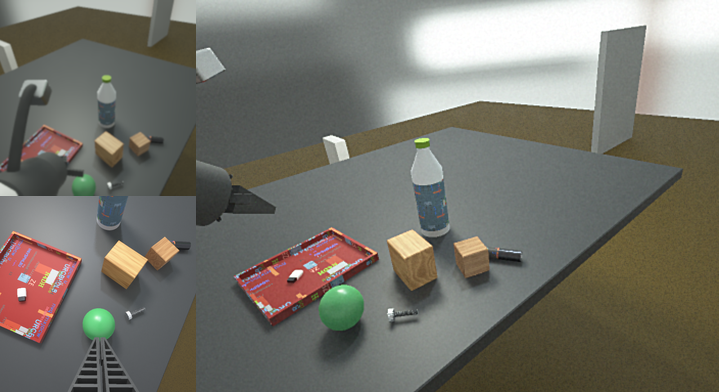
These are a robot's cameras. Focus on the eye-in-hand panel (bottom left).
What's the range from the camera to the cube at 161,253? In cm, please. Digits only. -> 38.6
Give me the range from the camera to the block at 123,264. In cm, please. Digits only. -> 34.3
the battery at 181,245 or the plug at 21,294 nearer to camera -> plug
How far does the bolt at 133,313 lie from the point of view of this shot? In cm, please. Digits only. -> 37.5
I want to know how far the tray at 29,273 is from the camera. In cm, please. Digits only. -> 39.2
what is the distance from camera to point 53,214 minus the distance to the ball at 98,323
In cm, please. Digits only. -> 14.4
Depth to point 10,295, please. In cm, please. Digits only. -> 37.3
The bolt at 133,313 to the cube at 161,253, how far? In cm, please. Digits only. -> 15.4
